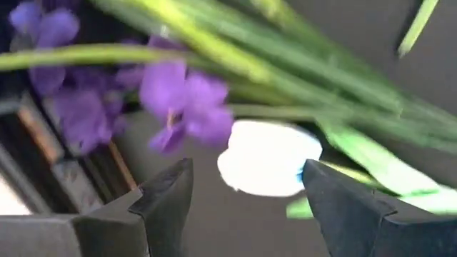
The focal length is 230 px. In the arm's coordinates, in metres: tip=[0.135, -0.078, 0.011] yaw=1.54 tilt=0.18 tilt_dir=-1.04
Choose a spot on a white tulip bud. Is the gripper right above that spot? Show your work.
White tulip bud: pixel (265, 158)
Going straight down, the gripper lands at: (251, 171)
Gap right in the image ≈ 0.007 m
Gap up in the image ≈ 0.013 m
Image right, in the arm's axes = (cos(yaw), sin(yaw)) = (cos(1.54), sin(1.54)) = (0.031, 1.000)
Image up, in the arm's axes = (-sin(yaw), cos(yaw)) = (-1.000, 0.031)
Move = gap right × image right + gap up × image up = 0.007 × (0.031, 1.000) + 0.013 × (-1.000, 0.031) = (-0.013, 0.007) m
Target = tip + move = (0.135, -0.078) + (-0.013, 0.007) = (0.122, -0.071) m
Length of the move = √((-0.013)² + 0.007²) = 0.015 m
Lined up (within 0.02 m)? 0.015 < 0.02, so yes
